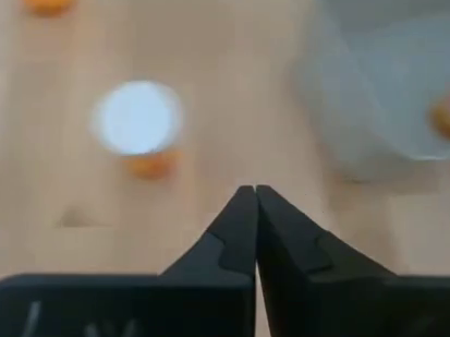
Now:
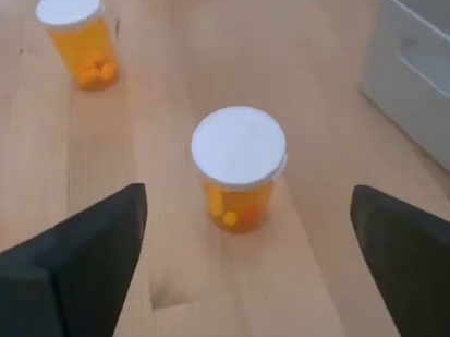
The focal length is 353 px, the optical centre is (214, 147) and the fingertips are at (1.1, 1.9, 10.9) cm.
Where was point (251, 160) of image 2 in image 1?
[141, 135]
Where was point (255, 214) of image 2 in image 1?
[156, 169]
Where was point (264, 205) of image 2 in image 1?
[167, 163]
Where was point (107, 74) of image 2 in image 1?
[55, 3]
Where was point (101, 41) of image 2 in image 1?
out of view
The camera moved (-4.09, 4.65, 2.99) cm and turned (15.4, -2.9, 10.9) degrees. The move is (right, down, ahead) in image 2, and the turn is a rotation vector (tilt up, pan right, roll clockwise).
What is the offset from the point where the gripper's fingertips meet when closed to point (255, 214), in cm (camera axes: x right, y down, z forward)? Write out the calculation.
Match in image 1: (156, 169)
Lens distortion: small
Corrected for the turn = (156, 169) rotated by (-15.4, 2.9, -10.9) degrees = (186, 277)
Shift in x = 186 - 255 = -69 px
Pixels from centre = 186 - 214 = -28 px
Depth = (focal length * move right - pixels from centre * move ahead) / shift = (353 * (-4.09) - (-28) * 2.99) / (-69) = (-1443.77 - (-83.72)) / (-69) = -1360.05 / (-69) = 19.7 cm
Right of the camera = (x - centre x) * depth / focal length = (255 - 214) * 19.7 / 353 = 2.3 cm
Down from the camera = (y - centre y) * depth / focal length = (214 - 147) * 19.7 / 353 = 3.7 cm
Offset = (right, down, depth) - fingertips = (2.3, 3.7, 19.7) - (1.1, 1.9, 10.9) = (1.2, 1.8, 8.8) cm
Between the fingers? no
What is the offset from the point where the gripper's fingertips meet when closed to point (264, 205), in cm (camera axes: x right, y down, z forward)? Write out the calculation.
Match in image 1: (167, 163)
Lens distortion: small
Corrected for the turn = (167, 163) rotated by (-15.4, 2.9, -10.9) degrees = (196, 268)
Shift in x = 196 - 264 = -68 px
Pixels from centre = 196 - 214 = -18 px
Depth = (focal length * move right - pixels from centre * move ahead) / shift = (353 * (-4.09) - (-18) * 2.99) / (-68) = (-1443.77 - (-53.82)) / (-68) = -1389.95 / (-68) = 20.4 cm
Right of the camera = (x - centre x) * depth / focal length = (264 - 214) * 20.4 / 353 = 2.9 cm
Down from the camera = (y - centre y) * depth / focal length = (205 - 147) * 20.4 / 353 = 3.4 cm
Offset = (right, down, depth) - fingertips = (2.9, 3.4, 20.4) - (1.1, 1.9, 10.9) = (1.8, 1.5, 9.5) cm
Between the fingers? no
